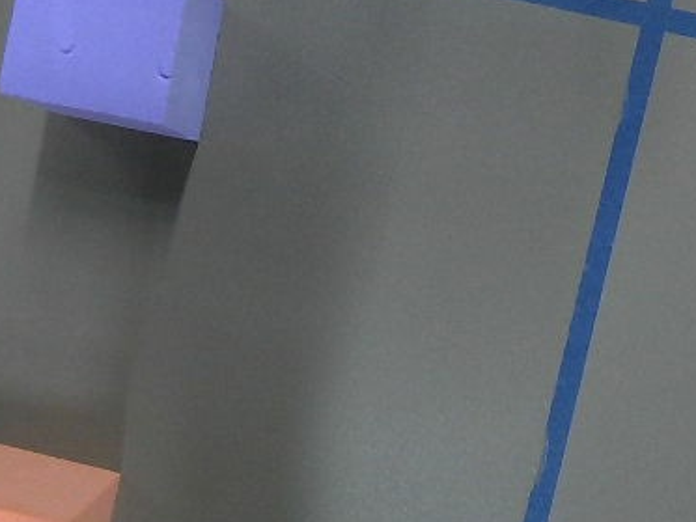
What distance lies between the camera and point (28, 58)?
31.2cm

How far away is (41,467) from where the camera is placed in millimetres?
365

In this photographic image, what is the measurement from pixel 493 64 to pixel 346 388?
0.503 feet

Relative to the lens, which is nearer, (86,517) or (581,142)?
(86,517)

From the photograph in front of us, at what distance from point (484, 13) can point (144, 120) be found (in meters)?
0.15

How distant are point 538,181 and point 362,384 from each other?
0.12 meters

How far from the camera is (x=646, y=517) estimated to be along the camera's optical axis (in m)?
0.37

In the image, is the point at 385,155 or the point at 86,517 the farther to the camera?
the point at 385,155

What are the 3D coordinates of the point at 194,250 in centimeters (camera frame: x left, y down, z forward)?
(6.6, -0.5, 37.3)

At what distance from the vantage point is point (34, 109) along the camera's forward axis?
0.37m

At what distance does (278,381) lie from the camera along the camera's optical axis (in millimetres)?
375

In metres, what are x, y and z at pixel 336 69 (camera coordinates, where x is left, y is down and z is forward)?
(0.005, -0.082, 0.368)

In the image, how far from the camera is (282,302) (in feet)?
1.22

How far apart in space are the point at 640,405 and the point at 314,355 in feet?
0.47

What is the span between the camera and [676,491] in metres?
0.37

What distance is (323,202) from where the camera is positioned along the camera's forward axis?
37.1 cm

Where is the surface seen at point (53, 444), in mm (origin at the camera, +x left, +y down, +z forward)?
(128, 80, 379)

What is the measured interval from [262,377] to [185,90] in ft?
0.41

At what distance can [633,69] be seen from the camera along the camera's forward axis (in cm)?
36.4

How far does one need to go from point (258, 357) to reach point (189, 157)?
0.09m

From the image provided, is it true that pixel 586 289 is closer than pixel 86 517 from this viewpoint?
No
